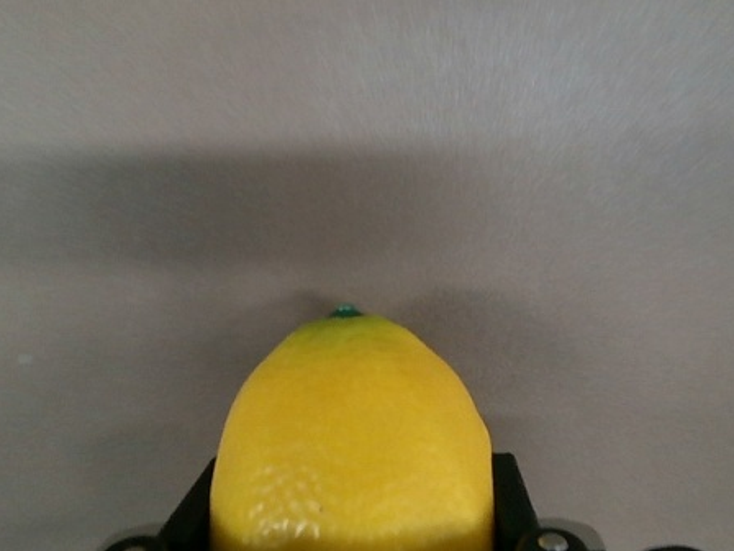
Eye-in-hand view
the spot at pixel (692, 266) z-depth: 17.0 cm
the spot at pixel (182, 117) distance from the spot at pixel (692, 266): 14.4 cm
Euclidean the spot at pixel (63, 130)–the spot at pixel (285, 91): 6.0 cm
the spot at pixel (285, 91) depth (from camera): 16.6 cm
sensor-to-spot at pixel (182, 117) distance: 16.8 cm
3D dist the spot at pixel (271, 232) to the spot at pixel (28, 274): 6.8 cm
the spot at pixel (63, 130) depth estimate: 17.1 cm
the spot at pixel (28, 274) camera depth: 17.9 cm
